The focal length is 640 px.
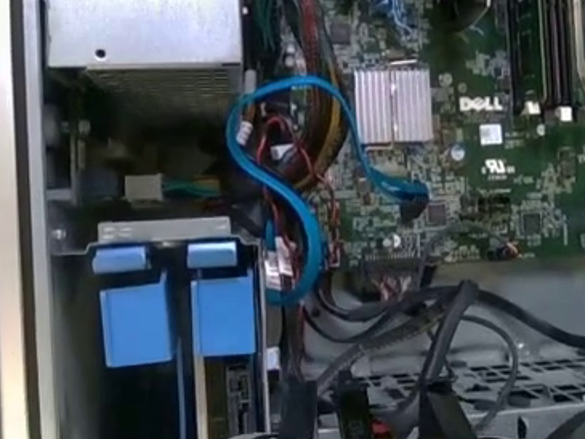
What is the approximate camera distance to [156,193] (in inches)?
10.58

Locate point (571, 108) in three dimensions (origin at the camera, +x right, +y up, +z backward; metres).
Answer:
(0.159, 0.063, -0.353)

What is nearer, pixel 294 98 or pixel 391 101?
pixel 294 98

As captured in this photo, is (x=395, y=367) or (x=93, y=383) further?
(x=395, y=367)

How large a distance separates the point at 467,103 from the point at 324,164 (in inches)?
4.52

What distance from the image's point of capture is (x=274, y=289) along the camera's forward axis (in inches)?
11.32

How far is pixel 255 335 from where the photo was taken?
0.219m

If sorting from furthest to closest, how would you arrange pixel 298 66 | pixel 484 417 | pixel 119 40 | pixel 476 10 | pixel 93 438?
pixel 298 66
pixel 476 10
pixel 484 417
pixel 93 438
pixel 119 40

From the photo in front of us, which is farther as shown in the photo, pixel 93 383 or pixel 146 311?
pixel 93 383

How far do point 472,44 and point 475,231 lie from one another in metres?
0.109

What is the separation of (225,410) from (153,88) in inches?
4.73

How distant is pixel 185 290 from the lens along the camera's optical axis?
0.733 ft

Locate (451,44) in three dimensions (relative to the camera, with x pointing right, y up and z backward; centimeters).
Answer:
(9.2, 10.2, -36.3)

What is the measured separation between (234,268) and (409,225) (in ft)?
0.551

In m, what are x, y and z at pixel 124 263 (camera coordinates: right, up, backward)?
(-0.055, -0.014, -0.209)

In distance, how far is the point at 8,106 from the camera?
0.360m

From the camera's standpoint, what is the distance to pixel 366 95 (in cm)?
35.3

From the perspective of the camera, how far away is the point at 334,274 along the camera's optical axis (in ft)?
1.190

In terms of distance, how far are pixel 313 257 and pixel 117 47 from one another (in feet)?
0.355

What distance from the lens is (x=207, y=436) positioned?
8.69 inches

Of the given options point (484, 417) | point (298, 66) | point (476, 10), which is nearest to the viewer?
point (484, 417)

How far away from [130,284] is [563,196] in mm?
269

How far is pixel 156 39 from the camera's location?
0.205m
